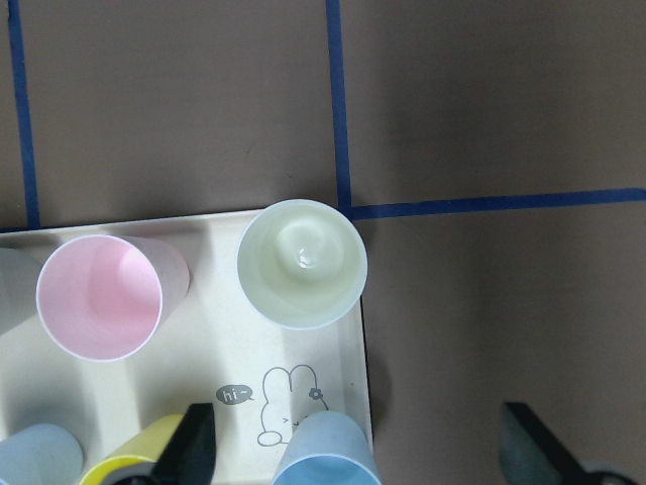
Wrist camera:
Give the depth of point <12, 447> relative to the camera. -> around 12.2 in
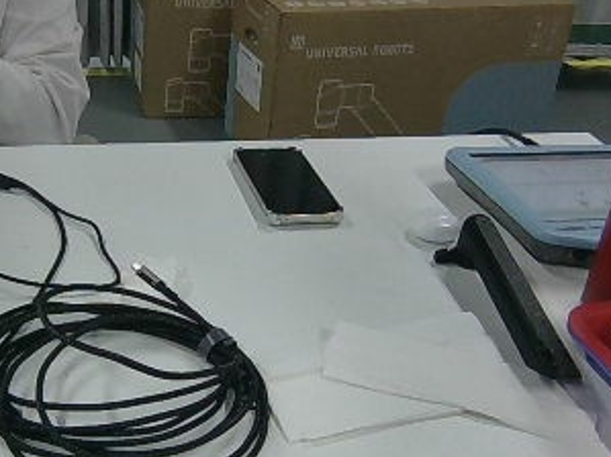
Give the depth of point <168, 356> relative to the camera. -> around 28.4 in
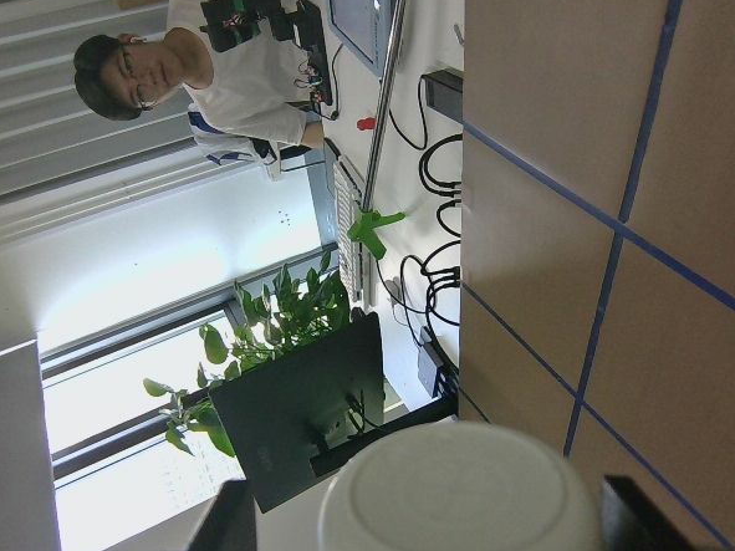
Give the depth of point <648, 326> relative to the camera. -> around 19.9 in
